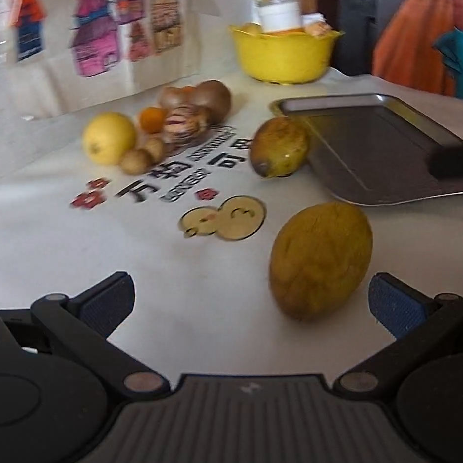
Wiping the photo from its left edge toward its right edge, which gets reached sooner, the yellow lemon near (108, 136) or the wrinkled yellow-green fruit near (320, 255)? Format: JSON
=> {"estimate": "the yellow lemon"}
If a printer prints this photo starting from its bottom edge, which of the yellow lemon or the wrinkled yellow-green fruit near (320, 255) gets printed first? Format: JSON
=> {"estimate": "the wrinkled yellow-green fruit"}
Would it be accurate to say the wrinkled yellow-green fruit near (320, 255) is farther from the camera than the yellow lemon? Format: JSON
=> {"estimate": "no"}
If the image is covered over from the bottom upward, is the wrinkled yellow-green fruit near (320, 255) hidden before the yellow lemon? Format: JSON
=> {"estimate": "yes"}
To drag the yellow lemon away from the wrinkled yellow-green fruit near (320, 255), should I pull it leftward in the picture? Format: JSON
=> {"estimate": "yes"}
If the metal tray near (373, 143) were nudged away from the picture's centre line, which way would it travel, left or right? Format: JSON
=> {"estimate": "right"}
